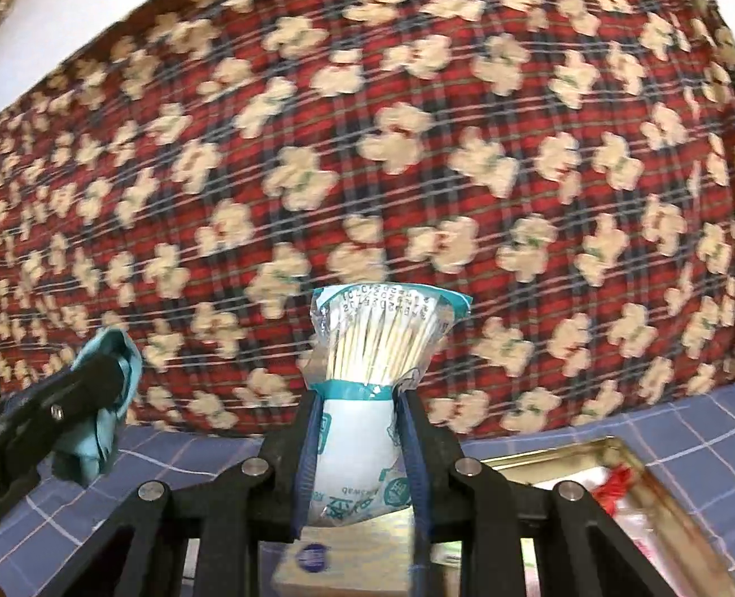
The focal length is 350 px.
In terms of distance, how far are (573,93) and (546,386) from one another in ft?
1.178

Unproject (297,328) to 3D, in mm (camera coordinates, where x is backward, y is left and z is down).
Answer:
(-385, 79, 33)

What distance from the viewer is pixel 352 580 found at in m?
0.170

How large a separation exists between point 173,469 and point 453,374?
384 millimetres

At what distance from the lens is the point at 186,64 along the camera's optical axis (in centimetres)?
34.8

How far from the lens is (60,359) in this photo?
0.510 metres

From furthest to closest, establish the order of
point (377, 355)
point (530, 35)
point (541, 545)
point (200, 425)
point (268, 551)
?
point (200, 425) > point (530, 35) > point (268, 551) > point (377, 355) > point (541, 545)

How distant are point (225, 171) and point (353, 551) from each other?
0.389m

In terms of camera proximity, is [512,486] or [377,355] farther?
[377,355]

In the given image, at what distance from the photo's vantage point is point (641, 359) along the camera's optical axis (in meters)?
0.349

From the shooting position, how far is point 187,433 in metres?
0.461

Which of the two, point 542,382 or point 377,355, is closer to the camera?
point 377,355

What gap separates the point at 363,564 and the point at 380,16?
540mm

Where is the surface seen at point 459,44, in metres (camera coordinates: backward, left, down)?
(-0.290, -0.101, -0.274)

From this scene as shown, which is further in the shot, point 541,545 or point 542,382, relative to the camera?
point 542,382

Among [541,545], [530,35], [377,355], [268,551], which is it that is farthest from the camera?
[530,35]

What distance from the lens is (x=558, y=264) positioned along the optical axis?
350 millimetres

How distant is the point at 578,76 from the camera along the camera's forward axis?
0.296 m

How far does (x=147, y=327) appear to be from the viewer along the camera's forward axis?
0.411m

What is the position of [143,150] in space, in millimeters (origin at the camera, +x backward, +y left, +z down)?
(-378, 311, -210)

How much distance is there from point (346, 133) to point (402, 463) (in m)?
0.320

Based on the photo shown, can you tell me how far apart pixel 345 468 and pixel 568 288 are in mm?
356

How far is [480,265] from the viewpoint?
35.4 centimetres
